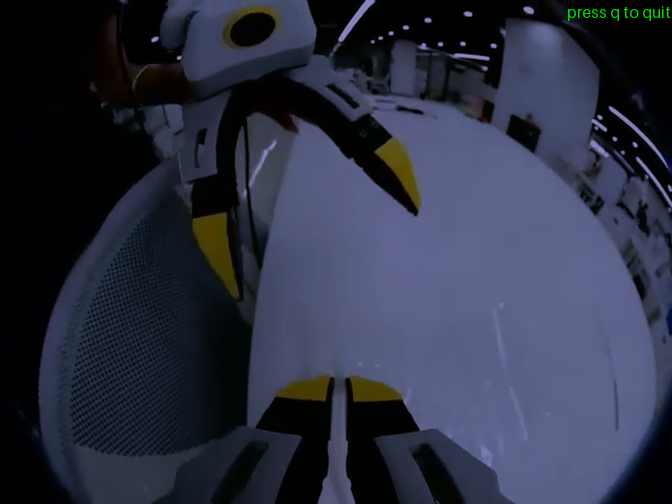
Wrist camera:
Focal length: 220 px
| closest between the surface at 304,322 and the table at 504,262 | surface at 304,322 |
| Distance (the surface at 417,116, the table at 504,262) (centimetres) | 77 |
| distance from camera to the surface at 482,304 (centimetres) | 22 |
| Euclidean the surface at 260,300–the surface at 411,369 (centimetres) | 16 |
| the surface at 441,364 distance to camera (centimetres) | 18 |
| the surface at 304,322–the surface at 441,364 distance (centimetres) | 14 |
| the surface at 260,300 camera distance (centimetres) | 21 |
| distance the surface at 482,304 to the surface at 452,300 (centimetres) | 4 |
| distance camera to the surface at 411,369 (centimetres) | 18 |
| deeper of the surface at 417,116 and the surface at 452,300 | surface at 417,116 |
